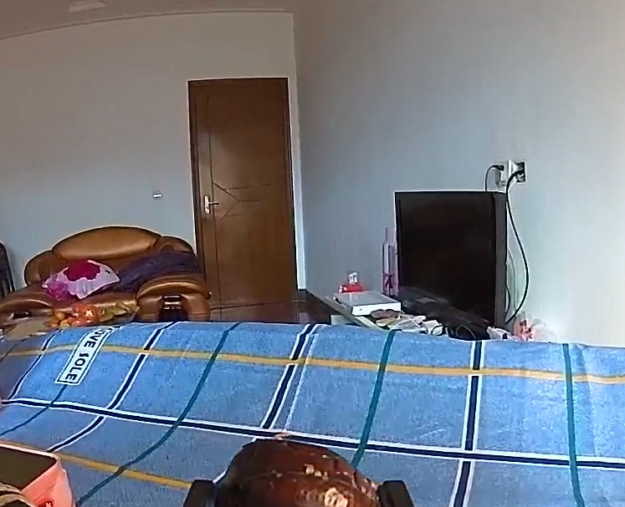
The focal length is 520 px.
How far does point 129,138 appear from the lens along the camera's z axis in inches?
164.20

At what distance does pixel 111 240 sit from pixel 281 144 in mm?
1731

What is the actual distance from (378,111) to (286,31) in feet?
7.06

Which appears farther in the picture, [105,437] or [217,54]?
[217,54]

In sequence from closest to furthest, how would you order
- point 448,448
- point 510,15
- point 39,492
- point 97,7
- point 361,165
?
point 39,492
point 448,448
point 510,15
point 361,165
point 97,7

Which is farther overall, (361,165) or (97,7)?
(97,7)

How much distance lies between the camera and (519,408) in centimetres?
35.5

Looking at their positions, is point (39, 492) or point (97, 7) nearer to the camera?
point (39, 492)

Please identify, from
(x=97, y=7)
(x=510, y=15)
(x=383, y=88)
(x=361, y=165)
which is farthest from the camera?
(x=97, y=7)

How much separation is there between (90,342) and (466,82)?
1853 mm

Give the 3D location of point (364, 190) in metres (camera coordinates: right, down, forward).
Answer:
(0.317, -0.392, 3.155)

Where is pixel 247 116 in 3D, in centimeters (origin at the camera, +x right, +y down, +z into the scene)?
(-56.7, -124.8, 449.4)

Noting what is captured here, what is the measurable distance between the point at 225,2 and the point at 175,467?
4514 millimetres

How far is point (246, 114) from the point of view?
4492mm

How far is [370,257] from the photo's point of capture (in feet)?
10.24

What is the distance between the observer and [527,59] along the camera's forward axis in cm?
156.0

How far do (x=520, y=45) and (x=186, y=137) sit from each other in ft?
10.76

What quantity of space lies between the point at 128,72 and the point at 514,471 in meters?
4.54

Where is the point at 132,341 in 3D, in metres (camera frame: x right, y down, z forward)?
(-0.185, 0.086, 0.501)

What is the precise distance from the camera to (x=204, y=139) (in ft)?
14.43

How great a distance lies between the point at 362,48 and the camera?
2986 mm

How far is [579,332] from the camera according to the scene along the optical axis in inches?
55.26

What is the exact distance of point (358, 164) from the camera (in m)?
3.21
